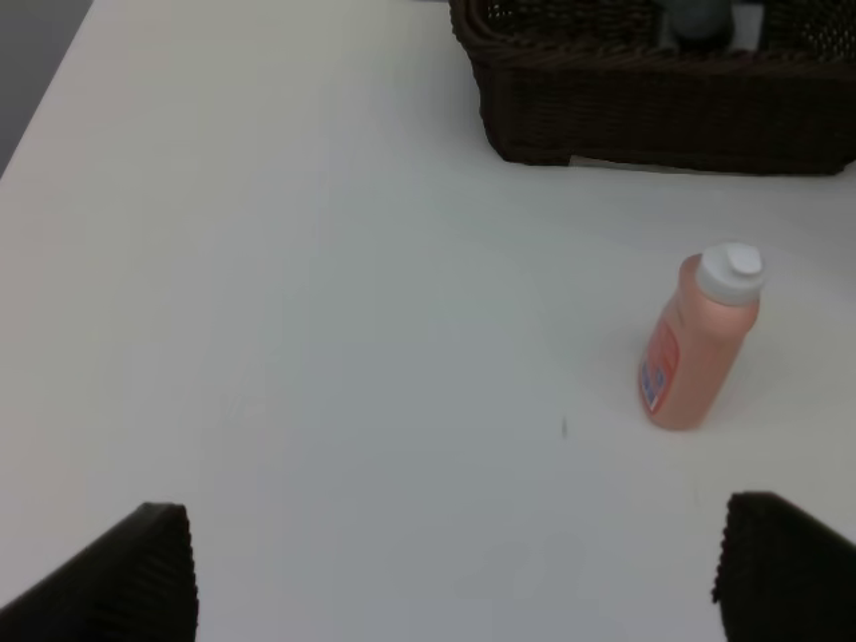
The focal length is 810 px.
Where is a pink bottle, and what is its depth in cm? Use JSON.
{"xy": [702, 343], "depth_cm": 35.0}
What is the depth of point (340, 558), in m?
0.37
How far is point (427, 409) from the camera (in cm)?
41.7
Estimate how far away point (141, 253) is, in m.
0.48
